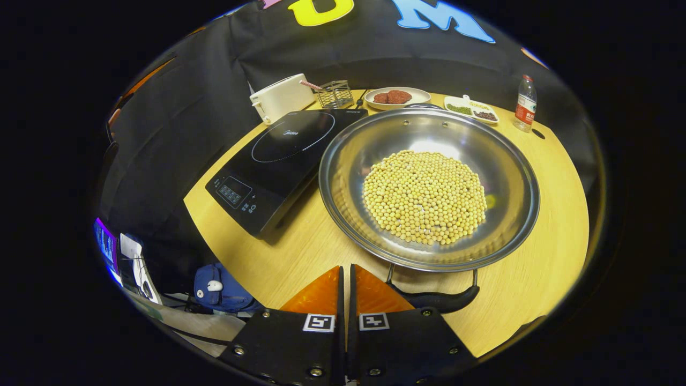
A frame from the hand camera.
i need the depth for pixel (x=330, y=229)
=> Somewhere near 23.1 centimeters.
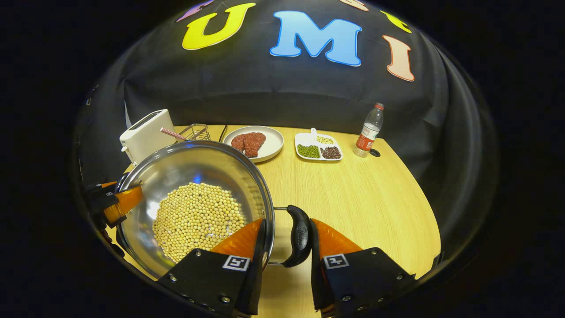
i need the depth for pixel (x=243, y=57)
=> Somewhere near 37.2 centimeters.
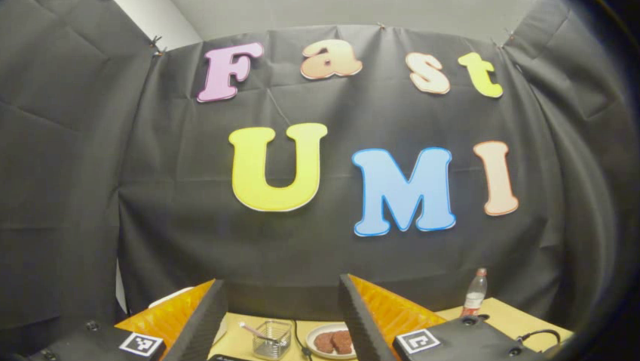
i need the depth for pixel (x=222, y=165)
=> Somewhere near 83.7 centimeters.
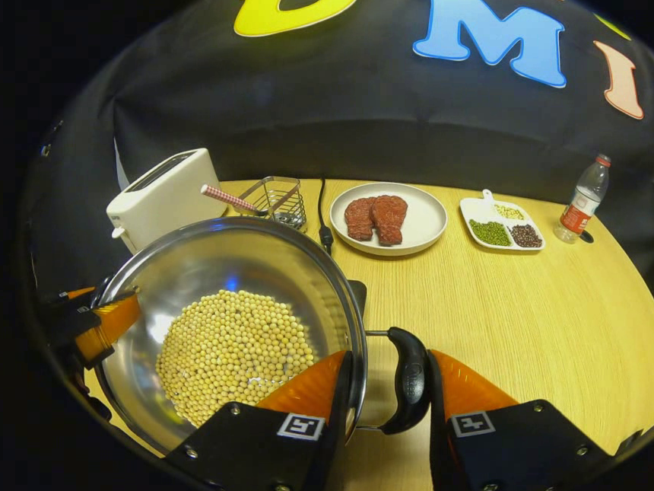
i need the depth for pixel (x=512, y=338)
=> Somewhere near 22.0 centimeters.
